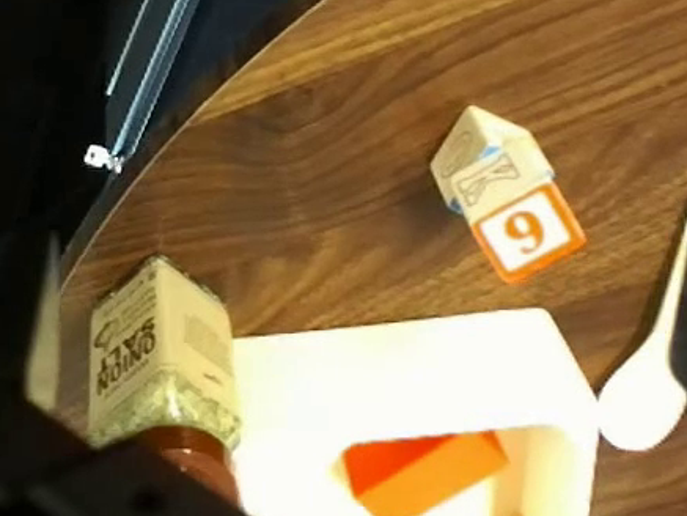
Depth ordering question: pixel (595, 269) in front of pixel (2, 405) relative to the camera? (yes/no)
no
What depth does the camera see pixel (458, 434) at?
48.9 cm
Give the depth of pixel (571, 309) relative to the camera.
50.2 cm
How far is it from pixel (312, 472) over to pixel (458, 434)?
7.4 cm
